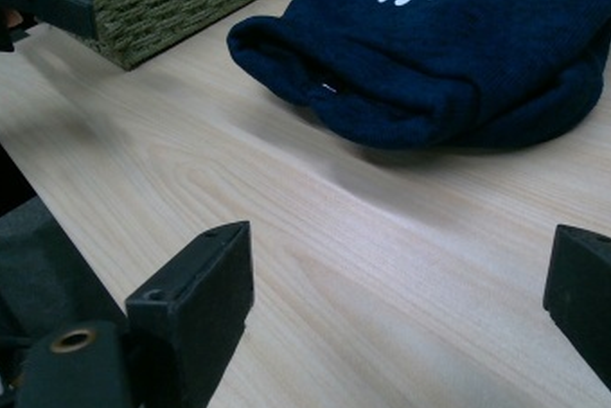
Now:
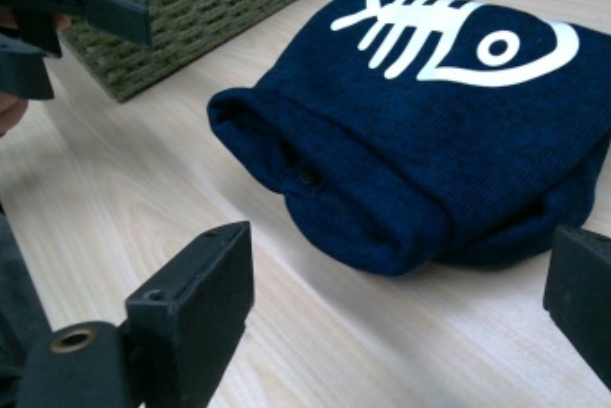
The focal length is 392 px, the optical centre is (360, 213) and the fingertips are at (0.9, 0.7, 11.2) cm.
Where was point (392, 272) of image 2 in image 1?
[426, 138]
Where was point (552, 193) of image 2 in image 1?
[566, 70]
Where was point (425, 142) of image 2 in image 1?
[444, 37]
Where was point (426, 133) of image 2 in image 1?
[445, 29]
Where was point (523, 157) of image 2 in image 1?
[537, 39]
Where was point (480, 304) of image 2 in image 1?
[506, 181]
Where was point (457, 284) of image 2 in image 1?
[481, 169]
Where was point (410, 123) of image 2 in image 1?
[428, 23]
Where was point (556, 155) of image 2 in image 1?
[568, 32]
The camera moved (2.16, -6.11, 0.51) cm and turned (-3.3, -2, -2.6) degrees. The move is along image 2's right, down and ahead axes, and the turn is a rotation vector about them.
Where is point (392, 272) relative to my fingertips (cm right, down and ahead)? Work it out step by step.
In image 1: (426, 138)
Lens distortion: small
Without the rotation = (426, 138) rotated by (3.3, 2, 2.6) degrees = (445, 117)
Disparity in y = 117 − 272 = -155 px
Pixels from centre = 117 − 213 = -96 px
Depth = (focal length × move down − pixels from centre × move ahead) / disparity = (392 × (-6.11) − (-96) × 0.51) / (-155) = (-2395.12 − (-48.96)) / (-155) = -2346.16 / (-155) = 15.1 cm
Right of the camera = (x − centre x) × depth / focal length = (392 − 360) × 15.1 / 392 = 1.2 cm
Down from the camera = (y − centre y) × depth / focal length = (272 − 213) × 15.1 / 392 = 2.3 cm
Offset = (right, down, depth) − fingertips = (1.2, 2.3, 15.1) − (0.9, 0.7, 11.2) = (0.3, 1.6, 3.9) cm
Would closing now pinch that exact spot? no
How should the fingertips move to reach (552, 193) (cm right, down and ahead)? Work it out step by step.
In image 1: (566, 70)
Lens distortion: small
Without the rotation = (566, 70) rotated by (3.3, 2, 2.6) degrees = (596, 51)
Disparity in y = 51 − 193 = -142 px
Pixels from centre = 51 − 213 = -162 px
Depth = (focal length × move down − pixels from centre × move ahead) / disparity = (392 × (-6.11) − (-162) × 0.51) / (-142) = (-2395.12 − (-82.62)) / (-142) = -2312.5 / (-142) = 16.3 cm
Right of the camera = (x − centre x) × depth / focal length = (552 − 360) × 16.3 / 392 = 8.0 cm
Down from the camera = (y − centre y) × depth / focal length = (193 − 213) × 16.3 / 392 = -0.8 cm
Offset = (right, down, depth) − fingertips = (8.0, -0.8, 16.3) − (0.9, 0.7, 11.2) = (7.1, -1.5, 5.1) cm
Would closing now pinch that exact spot? no
